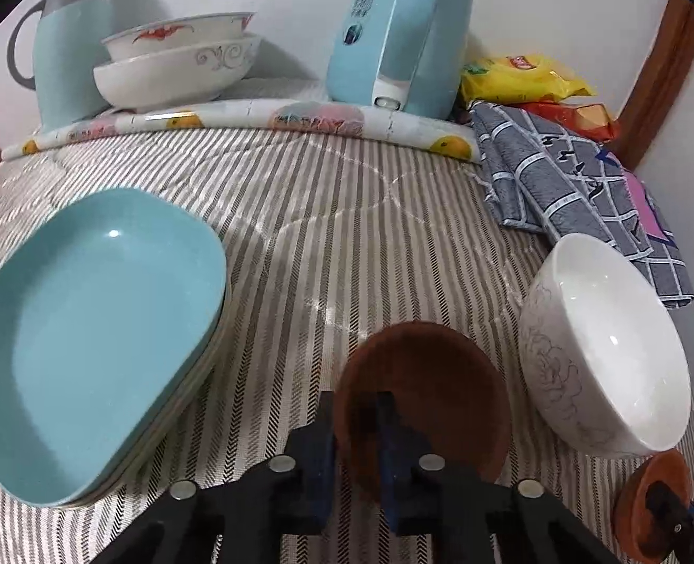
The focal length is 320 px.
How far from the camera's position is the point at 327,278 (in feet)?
0.56

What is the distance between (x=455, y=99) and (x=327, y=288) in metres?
0.28

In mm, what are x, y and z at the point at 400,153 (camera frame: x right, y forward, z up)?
(46, 270, 115)

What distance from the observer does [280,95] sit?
0.33m

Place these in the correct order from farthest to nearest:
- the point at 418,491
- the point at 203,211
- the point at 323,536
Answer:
the point at 203,211 > the point at 323,536 > the point at 418,491

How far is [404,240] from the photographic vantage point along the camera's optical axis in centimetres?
19.8

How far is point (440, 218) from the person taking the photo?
0.722 feet

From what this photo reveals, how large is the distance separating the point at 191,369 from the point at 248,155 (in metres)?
0.20

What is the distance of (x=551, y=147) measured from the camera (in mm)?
236

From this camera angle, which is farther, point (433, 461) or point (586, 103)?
point (586, 103)

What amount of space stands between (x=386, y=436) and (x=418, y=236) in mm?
143

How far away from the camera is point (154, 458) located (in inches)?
3.95

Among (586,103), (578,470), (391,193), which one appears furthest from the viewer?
(586,103)

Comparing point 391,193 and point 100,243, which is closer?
point 100,243

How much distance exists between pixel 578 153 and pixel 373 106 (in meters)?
0.20

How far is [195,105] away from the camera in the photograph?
0.25 metres

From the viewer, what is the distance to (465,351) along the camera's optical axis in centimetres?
11.9

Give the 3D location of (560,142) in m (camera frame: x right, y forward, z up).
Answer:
(0.198, 0.237, 0.139)

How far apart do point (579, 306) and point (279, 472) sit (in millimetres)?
180

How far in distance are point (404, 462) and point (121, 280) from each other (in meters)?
0.15

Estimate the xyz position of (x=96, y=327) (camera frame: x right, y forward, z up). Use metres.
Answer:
(-0.119, 0.118, -0.017)

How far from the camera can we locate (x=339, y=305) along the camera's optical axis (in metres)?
0.16

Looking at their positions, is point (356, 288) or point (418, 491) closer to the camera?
point (418, 491)
